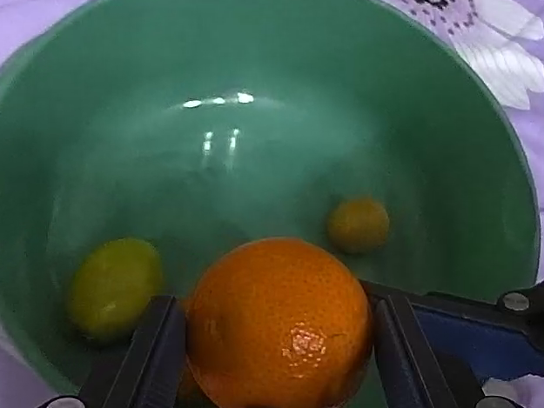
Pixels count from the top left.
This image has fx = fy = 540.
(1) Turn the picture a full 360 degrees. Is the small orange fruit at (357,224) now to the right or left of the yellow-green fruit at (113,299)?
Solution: right
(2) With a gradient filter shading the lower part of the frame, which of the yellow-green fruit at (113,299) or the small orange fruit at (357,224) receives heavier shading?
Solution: the yellow-green fruit
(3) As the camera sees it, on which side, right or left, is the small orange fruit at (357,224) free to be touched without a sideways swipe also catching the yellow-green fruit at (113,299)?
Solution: right
